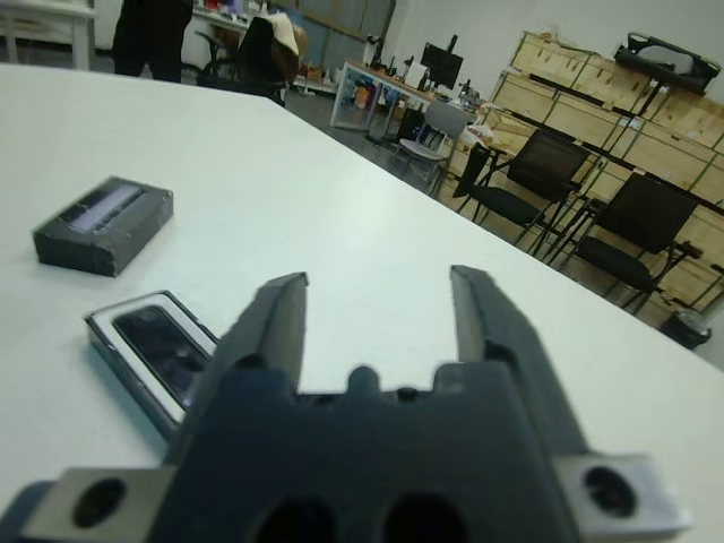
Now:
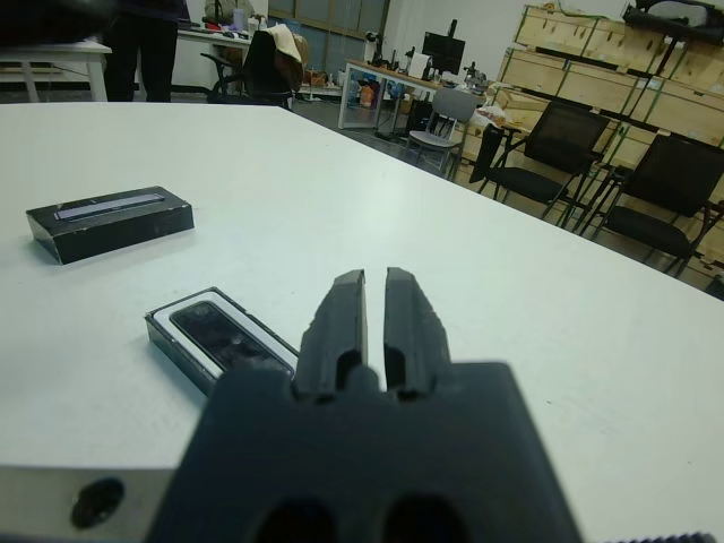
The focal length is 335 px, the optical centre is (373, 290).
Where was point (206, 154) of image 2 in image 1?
[183, 140]
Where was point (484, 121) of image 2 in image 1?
[473, 139]
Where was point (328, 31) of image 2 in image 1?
[330, 27]
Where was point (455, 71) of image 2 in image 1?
[450, 86]
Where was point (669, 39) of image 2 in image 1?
[654, 82]
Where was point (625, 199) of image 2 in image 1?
[596, 231]
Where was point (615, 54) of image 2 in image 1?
[603, 91]
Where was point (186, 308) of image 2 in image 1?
[131, 311]
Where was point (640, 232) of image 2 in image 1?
[607, 263]
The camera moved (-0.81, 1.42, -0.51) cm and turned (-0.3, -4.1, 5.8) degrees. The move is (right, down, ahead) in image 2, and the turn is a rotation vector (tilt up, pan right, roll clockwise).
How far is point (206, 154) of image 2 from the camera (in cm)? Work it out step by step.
Same point in image 1: (183, 140)
Lens distortion: small
Corrected for the turn = (183, 140) rotated by (0.3, 4.1, -5.8) degrees = (200, 162)
Parallax in y = 162 - 154 = 8 px, too small to triangulate
Depth: about 50.8 cm
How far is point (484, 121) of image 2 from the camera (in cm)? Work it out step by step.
Same point in image 1: (473, 139)
Lens distortion: small
Corrected for the turn = (473, 139) rotated by (0.3, 4.1, -5.8) degrees = (484, 123)
Parallax in y = 123 - 121 = 2 px, too small to triangulate
Depth: about 268.3 cm
